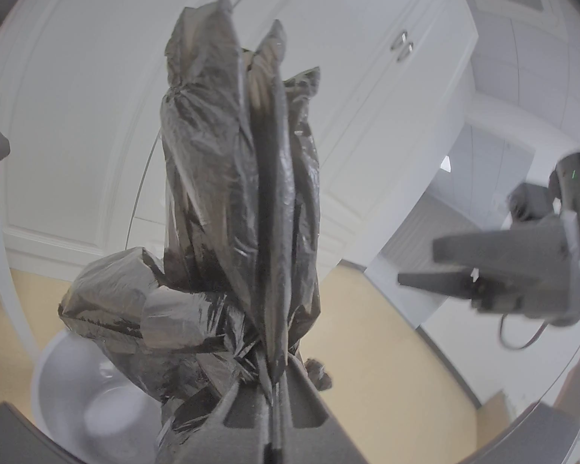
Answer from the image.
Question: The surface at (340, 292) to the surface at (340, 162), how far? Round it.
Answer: 113 centimetres

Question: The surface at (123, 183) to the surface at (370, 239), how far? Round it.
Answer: 225 centimetres

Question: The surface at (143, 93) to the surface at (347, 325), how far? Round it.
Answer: 130 centimetres

